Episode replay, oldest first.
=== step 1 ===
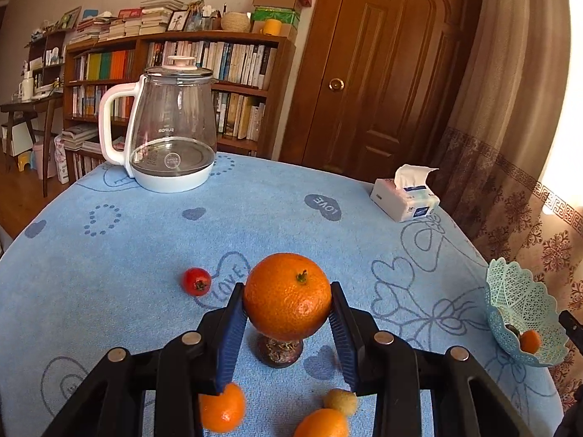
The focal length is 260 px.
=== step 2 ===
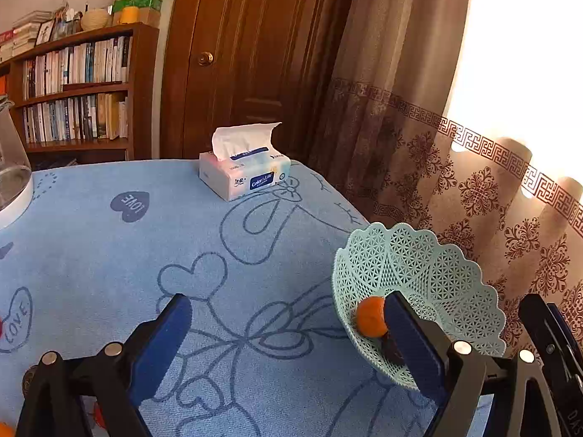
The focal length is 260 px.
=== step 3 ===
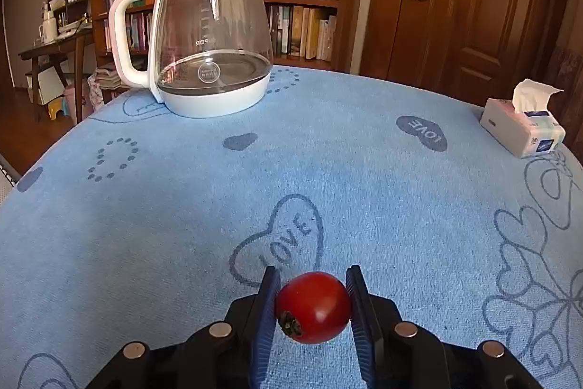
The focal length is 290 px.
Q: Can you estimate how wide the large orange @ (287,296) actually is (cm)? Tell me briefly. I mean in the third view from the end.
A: Looks like 3.6 cm.
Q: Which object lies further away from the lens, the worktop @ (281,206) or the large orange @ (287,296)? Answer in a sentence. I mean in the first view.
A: That's the worktop.
